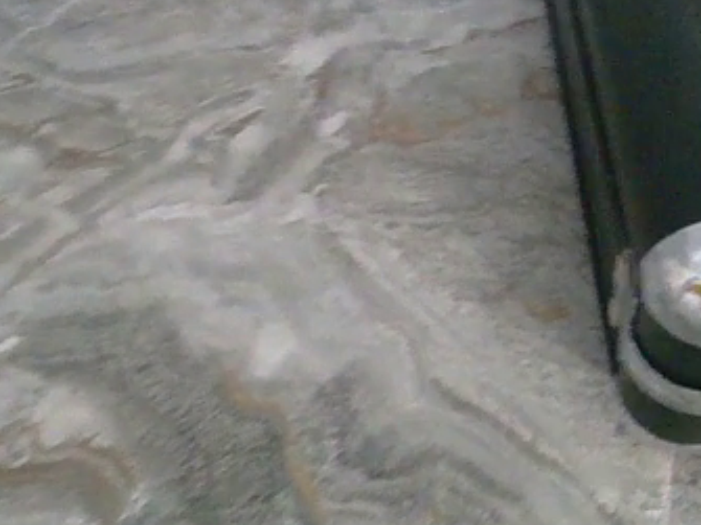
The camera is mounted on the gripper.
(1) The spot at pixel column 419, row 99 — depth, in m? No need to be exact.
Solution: 0.24 metres.
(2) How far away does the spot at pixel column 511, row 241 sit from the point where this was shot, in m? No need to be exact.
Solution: Somewhere near 0.21 metres.
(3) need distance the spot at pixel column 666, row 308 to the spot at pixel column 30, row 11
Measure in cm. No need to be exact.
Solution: Around 26 centimetres.
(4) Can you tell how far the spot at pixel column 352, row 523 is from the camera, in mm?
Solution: Depth: 173 millimetres.
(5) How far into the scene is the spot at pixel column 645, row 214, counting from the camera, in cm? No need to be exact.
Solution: That's 14 centimetres.
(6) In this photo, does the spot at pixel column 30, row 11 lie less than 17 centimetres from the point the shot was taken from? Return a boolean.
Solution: false
